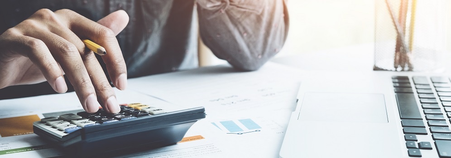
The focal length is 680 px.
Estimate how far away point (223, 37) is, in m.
0.97
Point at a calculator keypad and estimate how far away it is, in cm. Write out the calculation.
Position in the image: (94, 118)
Edge pixels: (35, 125), (162, 109)
Apparent span = √((162 − 35)² + (125 − 109)²) = 128 px
Actual span ≈ 12.0 cm
Distance from the camera = focal length × actual span / apparent span = 680 × 12.0 / 128 = 63.8 cm
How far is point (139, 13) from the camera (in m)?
1.01
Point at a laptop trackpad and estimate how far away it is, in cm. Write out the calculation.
Position in the image: (343, 108)
Edge pixels: (301, 107), (385, 109)
Apparent span = √((385 − 301)² + (109 − 107)²) = 84 px
Actual span ≈ 8.9 cm
Distance from the camera = focal length × actual span / apparent span = 680 × 8.9 / 84 = 72.0 cm
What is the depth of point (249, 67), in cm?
96.8
